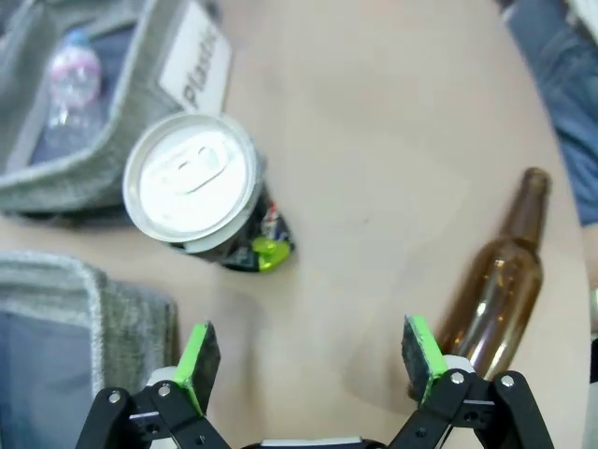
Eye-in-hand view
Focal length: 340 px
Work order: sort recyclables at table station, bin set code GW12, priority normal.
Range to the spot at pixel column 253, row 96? 11.4 inches
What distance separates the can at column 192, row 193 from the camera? 4.8 inches
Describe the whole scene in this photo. A gripper with green pads on its fingers reaches over a pale table with a curved edge. A drink can and a brown glass bottle are on the table, and two grey fabric bins sit on the left, one of them holding a clear plastic bottle. Someone wearing denim is partly visible at the upper right.
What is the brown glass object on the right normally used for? Holding drinks
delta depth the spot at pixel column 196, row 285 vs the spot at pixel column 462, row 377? 5.8 inches
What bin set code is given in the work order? GW12
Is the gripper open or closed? Open
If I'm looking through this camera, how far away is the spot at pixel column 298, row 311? 9.0 inches
